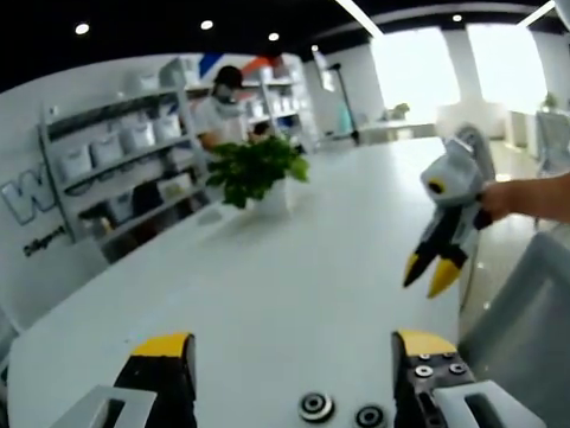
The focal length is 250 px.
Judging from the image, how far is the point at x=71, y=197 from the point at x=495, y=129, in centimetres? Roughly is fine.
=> 661
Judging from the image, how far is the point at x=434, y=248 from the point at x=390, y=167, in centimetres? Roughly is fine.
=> 91
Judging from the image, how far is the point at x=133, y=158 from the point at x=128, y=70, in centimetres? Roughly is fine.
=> 136
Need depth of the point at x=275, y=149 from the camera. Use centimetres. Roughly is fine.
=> 82
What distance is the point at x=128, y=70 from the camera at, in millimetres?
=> 2198
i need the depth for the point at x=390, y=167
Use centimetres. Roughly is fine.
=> 112
